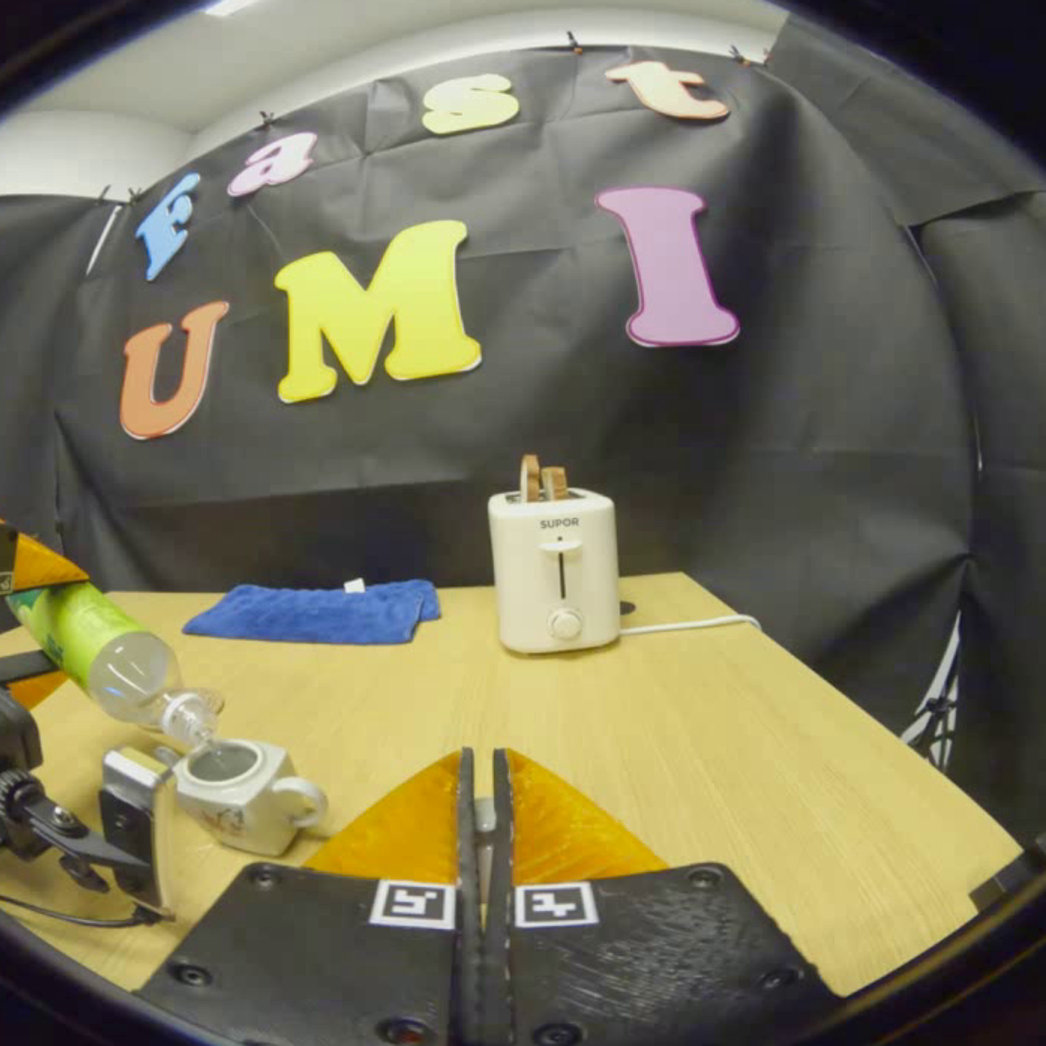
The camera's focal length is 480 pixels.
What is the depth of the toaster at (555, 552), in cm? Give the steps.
True size ~ 11.9 cm
Opposite edges: (492, 558), (618, 548)
Size in the image = sqrt((618 - 492)**2 + (558 - 548)**2) = 126 px
Distance from the camera = focal length * true size / size in the image = 480 * 11.9 / 126 = 45.3 cm
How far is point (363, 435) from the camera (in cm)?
68.7
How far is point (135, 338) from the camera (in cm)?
75.7
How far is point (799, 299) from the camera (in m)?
0.476
